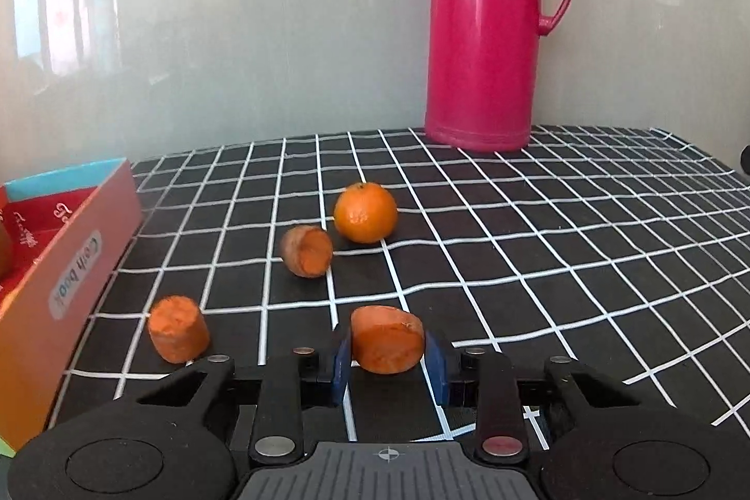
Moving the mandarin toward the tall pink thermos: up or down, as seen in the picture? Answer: up
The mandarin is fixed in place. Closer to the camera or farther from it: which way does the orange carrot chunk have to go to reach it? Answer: farther
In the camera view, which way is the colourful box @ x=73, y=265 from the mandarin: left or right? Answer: left
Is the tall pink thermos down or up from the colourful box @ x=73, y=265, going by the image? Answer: up
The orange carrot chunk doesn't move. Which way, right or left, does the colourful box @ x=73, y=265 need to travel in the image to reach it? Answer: right
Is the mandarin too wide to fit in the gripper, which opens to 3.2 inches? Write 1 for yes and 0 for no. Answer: 0
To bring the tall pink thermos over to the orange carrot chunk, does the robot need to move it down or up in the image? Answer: down
